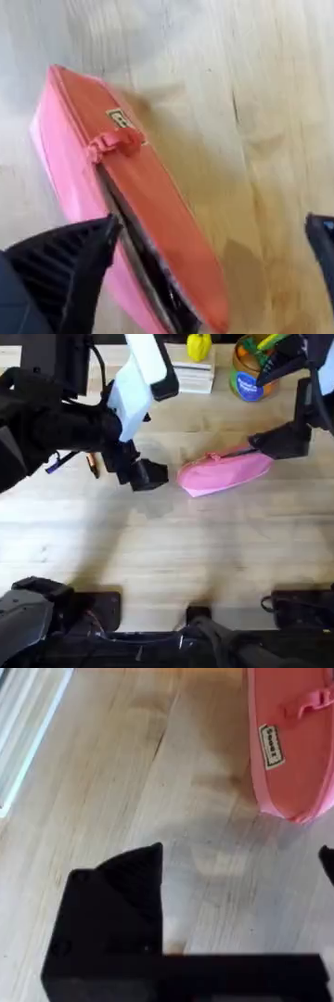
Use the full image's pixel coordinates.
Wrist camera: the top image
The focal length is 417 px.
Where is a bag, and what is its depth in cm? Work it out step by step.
Location: (125, 195)
Edges: (47, 76), (197, 330)
Size in the image = sqrt((197 - 47)^2 + (330 - 76)^2) = 295 px
True size ≈ 20.7 cm
Depth = focal length * true size / size in the image = 417 * 20.7 / 295 = 29.3 cm
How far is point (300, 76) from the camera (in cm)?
41.7
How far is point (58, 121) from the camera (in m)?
0.280
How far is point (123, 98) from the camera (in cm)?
35.7
